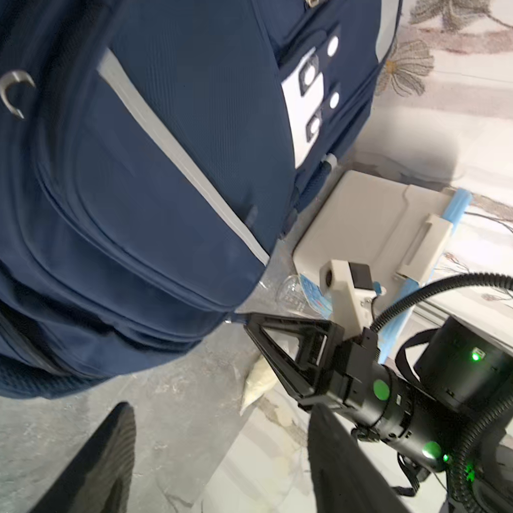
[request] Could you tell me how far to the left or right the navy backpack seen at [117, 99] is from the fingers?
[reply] Left by 40 millimetres
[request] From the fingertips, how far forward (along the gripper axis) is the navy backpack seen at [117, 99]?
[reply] 85 millimetres
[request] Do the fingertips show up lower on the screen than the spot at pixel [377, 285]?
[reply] Yes
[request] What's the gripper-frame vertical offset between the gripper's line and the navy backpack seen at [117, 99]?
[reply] Up by 72 millimetres
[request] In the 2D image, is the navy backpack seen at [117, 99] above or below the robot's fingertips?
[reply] Above
